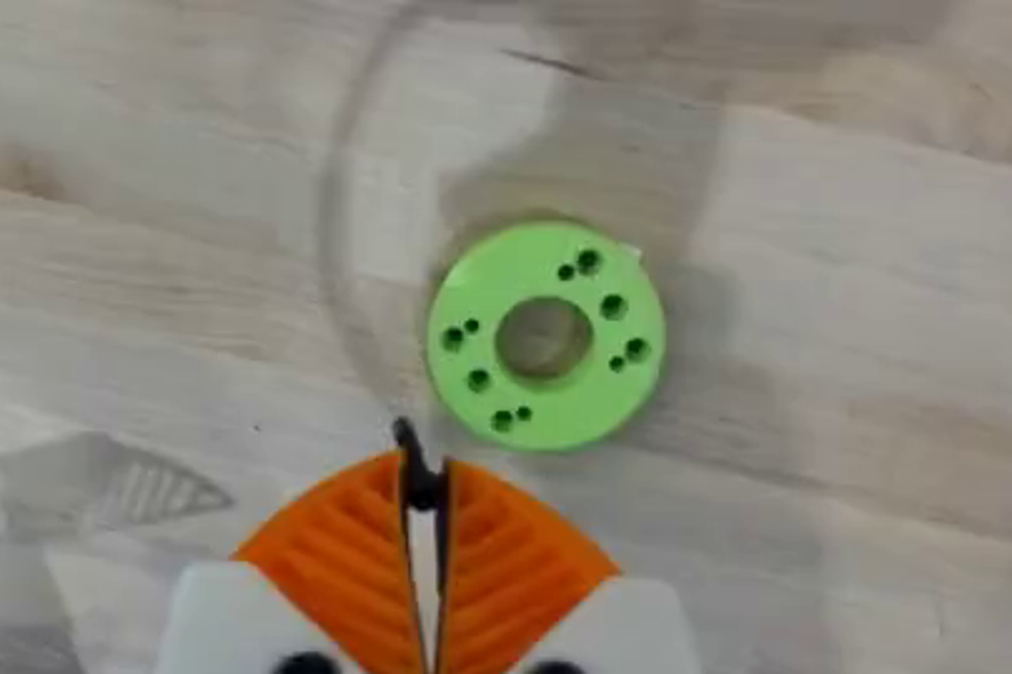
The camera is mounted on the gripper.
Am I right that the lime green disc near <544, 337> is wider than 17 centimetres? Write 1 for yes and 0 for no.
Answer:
0
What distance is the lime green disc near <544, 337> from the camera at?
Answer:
36.2 centimetres
